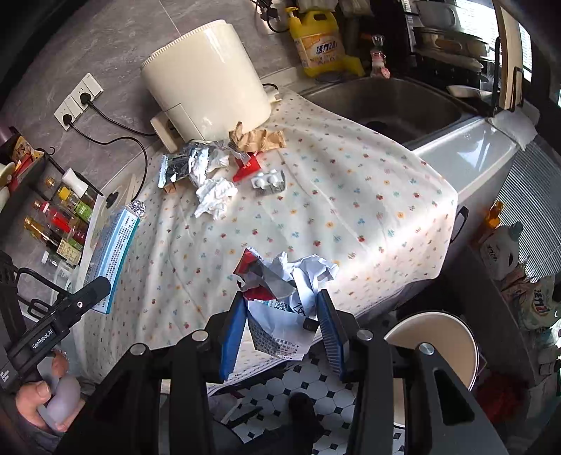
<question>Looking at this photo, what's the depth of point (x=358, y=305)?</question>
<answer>Close to 0.295 m.</answer>
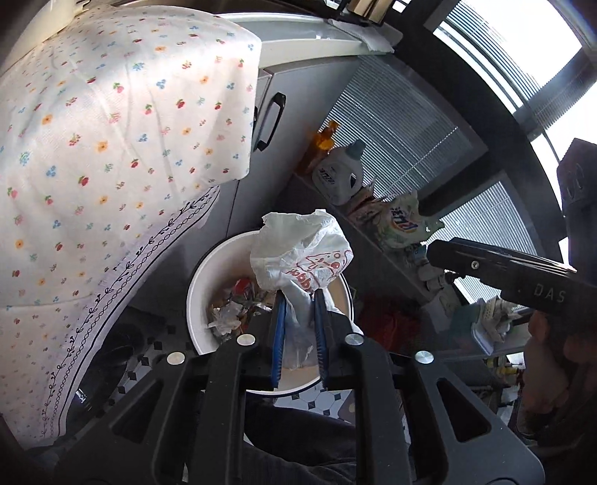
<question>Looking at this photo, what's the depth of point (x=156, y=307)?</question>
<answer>Close to 0.528 m.</answer>
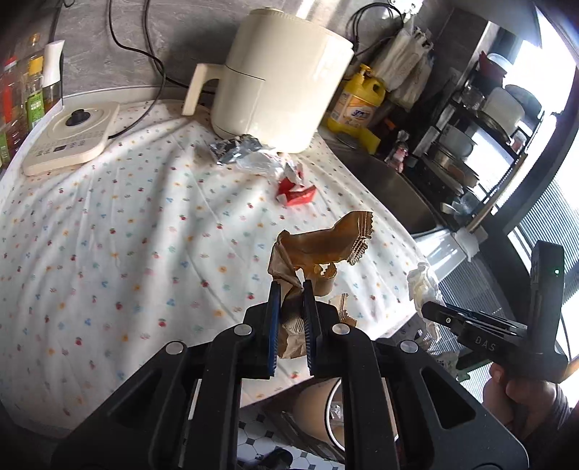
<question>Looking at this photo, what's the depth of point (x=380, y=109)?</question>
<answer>Close to 0.656 m.</answer>
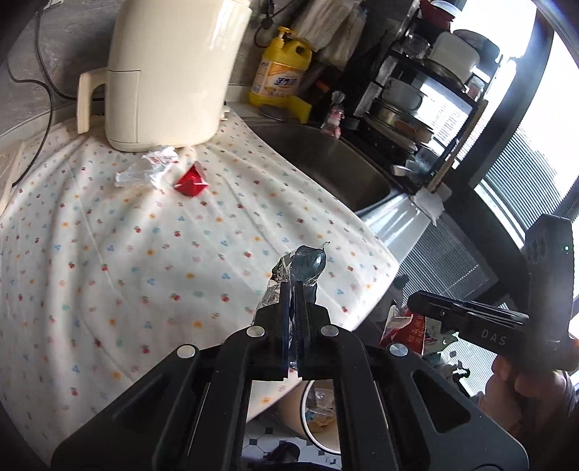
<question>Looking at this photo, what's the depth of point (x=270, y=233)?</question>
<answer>Close to 0.266 m.</answer>
